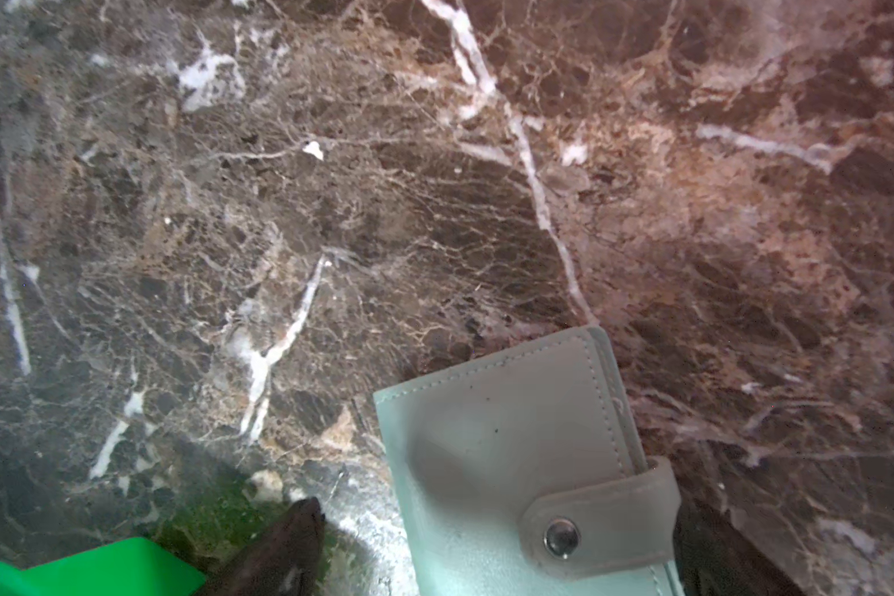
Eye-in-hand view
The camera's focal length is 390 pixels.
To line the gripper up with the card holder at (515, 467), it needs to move 0.8 cm right.
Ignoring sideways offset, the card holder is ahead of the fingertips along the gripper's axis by 2.3 cm.
